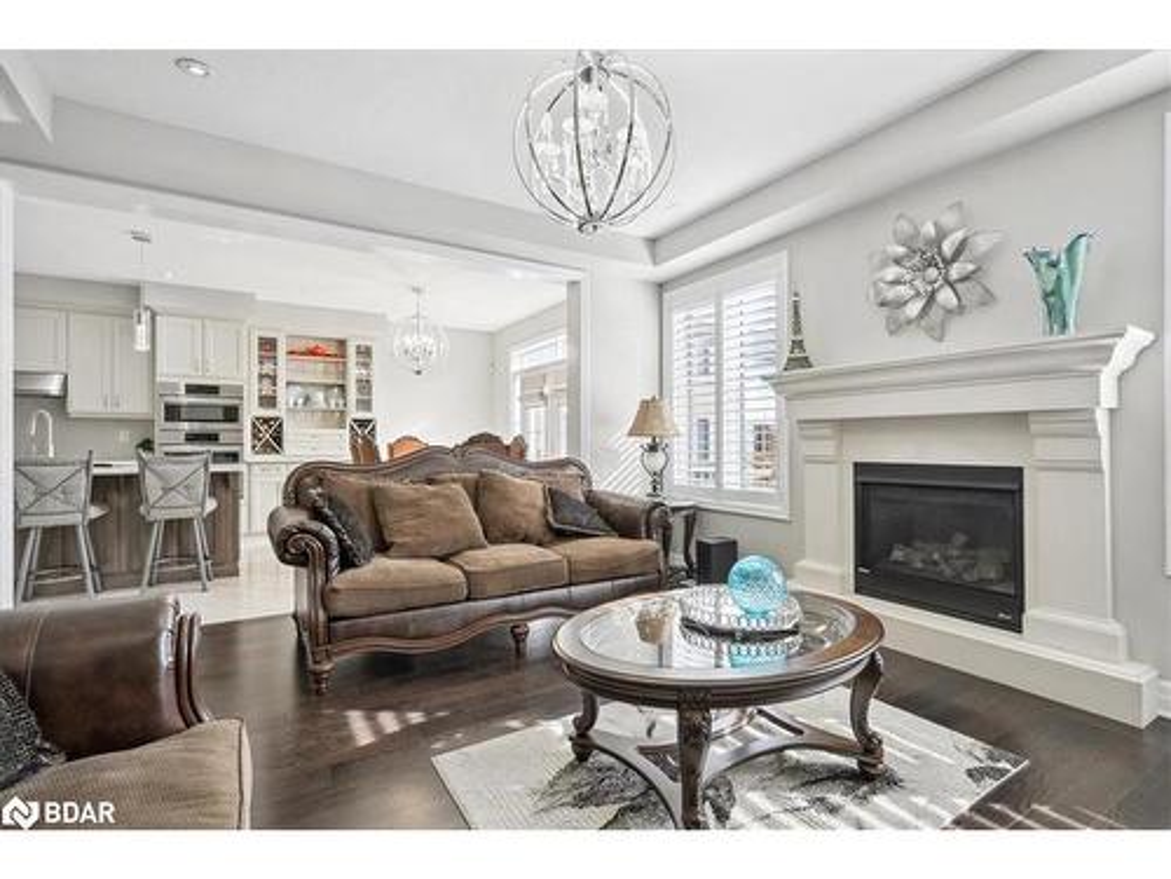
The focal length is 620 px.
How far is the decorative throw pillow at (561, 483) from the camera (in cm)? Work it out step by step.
Endpoints: (530, 472), (584, 490)
Physical span ≈ 38.0 cm
Span in the image = √((584 - 530)² + (490 - 472)²) = 57 px
Depth = focal length × physical span / span in the image = 620 × 38.0 / 57 = 413.3 cm
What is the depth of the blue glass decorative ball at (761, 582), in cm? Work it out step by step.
Endpoints: (727, 585), (787, 585)
Physical span ≈ 19.7 cm
Span in the image = 787 - 727 = 60 px
Depth = focal length × physical span / span in the image = 620 × 19.7 / 60 = 203.6 cm
